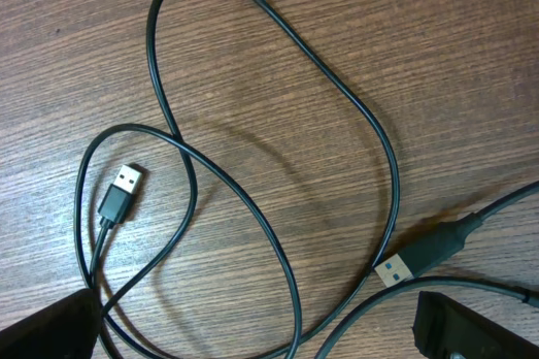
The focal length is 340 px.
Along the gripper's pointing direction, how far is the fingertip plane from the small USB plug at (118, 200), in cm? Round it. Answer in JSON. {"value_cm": 9}
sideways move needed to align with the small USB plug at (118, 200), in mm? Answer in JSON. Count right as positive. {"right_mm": -78}
